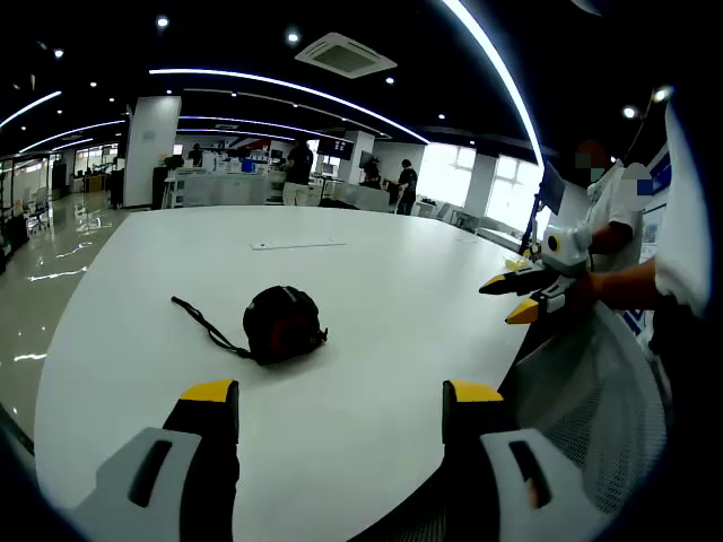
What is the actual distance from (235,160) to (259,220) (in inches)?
191.29

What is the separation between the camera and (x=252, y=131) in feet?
18.194

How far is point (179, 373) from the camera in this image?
7.84 inches

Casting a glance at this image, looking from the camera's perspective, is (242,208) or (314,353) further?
(242,208)

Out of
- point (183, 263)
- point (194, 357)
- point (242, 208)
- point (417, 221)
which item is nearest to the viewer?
point (194, 357)

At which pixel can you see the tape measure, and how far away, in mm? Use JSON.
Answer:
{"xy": [281, 322], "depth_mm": 234}

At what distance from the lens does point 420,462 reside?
0.168 metres

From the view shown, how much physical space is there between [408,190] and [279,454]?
15.640ft

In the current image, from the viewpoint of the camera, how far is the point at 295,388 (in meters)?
0.233

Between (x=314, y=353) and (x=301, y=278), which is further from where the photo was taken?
(x=301, y=278)

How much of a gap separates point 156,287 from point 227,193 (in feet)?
2.864

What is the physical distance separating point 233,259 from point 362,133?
7.426 meters

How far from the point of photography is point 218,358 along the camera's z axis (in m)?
0.240

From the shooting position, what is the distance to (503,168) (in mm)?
4584

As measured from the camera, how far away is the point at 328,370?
0.879 ft

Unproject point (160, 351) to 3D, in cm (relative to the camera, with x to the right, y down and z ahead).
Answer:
(-23.3, 9.3, 21.3)

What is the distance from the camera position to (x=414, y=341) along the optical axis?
13.86 inches

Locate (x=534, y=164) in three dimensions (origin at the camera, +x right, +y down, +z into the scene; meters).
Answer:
(4.361, -2.657, 3.924)
